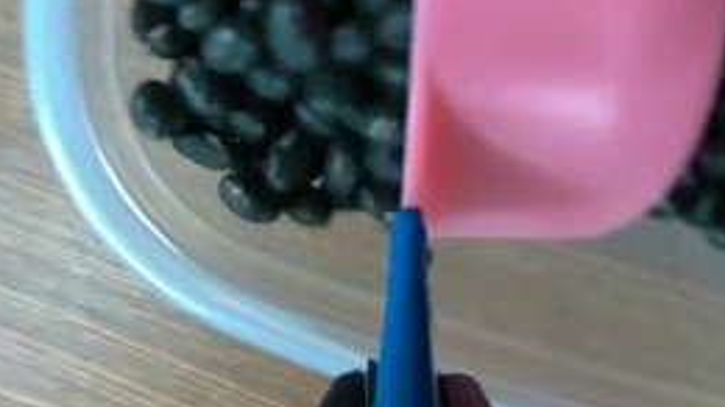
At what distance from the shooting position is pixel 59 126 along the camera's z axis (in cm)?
22.0

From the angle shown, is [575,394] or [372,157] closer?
[372,157]

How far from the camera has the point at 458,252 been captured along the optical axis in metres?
0.203

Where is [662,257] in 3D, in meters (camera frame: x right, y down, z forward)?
(0.063, 0.011, 0.189)

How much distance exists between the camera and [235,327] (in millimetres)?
232

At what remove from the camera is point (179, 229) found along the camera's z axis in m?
0.226

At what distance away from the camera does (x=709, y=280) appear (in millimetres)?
188

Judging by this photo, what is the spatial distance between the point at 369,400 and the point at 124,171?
150 mm

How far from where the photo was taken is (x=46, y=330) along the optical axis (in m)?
0.253

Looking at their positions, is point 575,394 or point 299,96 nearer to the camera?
point 299,96

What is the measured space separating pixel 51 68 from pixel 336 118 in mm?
101

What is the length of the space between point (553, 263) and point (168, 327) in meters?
0.101

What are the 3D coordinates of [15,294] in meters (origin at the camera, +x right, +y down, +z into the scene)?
(-0.093, 0.023, 0.252)

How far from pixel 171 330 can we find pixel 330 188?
10.4 centimetres

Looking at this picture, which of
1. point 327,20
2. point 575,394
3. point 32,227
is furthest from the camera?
point 32,227

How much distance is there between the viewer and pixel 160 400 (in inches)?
9.83

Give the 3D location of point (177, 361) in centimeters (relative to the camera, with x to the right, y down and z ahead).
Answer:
(-4.7, 4.0, 24.2)

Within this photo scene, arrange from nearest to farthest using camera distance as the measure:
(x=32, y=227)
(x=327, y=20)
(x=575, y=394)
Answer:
(x=327, y=20), (x=575, y=394), (x=32, y=227)

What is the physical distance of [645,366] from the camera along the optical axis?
20.0 cm

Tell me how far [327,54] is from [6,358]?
0.550 ft

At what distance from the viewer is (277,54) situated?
141 mm

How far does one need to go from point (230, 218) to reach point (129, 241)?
0.095 feet
